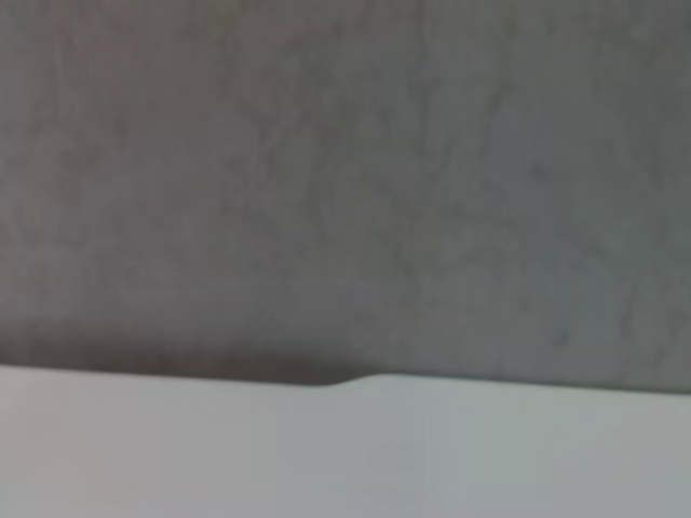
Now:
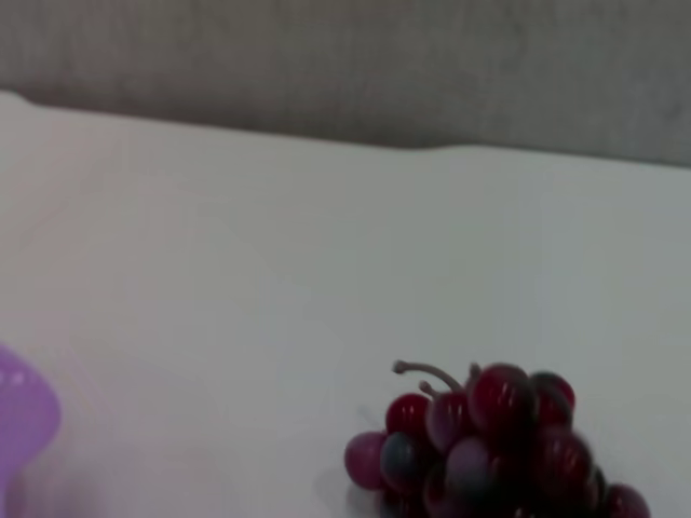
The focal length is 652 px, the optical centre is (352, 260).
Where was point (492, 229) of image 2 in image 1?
[405, 466]
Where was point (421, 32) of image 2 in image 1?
[324, 261]
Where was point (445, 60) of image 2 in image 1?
[349, 284]
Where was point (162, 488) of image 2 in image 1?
out of view
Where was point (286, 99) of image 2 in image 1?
[201, 322]
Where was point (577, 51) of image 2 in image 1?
[469, 273]
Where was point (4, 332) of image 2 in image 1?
out of view
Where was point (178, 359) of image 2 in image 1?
out of view
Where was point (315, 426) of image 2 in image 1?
out of view
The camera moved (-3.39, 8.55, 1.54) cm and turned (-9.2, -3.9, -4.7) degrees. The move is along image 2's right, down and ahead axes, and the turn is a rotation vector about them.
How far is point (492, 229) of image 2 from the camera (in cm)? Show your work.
In image 1: (405, 466)
Lens distortion: small
With the camera's turn undone = (405, 466) rotated by (9.2, 3.9, 4.7) degrees = (435, 362)
Disparity in y = 362 − 229 = 133 px
Pixels from centre = 362 − 260 = 102 px
Depth = (focal length × move down − pixels from centre × move ahead) / disparity = (652 × 8.55 − 102 × 1.54) / 133 = (5574.6 − 157.08) / 133 = 5417.52 / 133 = 40.7 cm
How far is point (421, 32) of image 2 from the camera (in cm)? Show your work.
In image 1: (324, 261)
Lens distortion: small
With the camera's turn undone = (324, 261) rotated by (9.2, 3.9, 4.7) degrees = (373, 155)
Disparity in y = 155 − 32 = 123 px
Pixels from centre = 155 − 260 = -105 px
Depth = (focal length × move down − pixels from centre × move ahead) / disparity = (652 × 8.55 − (-105) × 1.54) / 123 = (5574.6 − (-161.7)) / 123 = 5736.3 / 123 = 46.6 cm
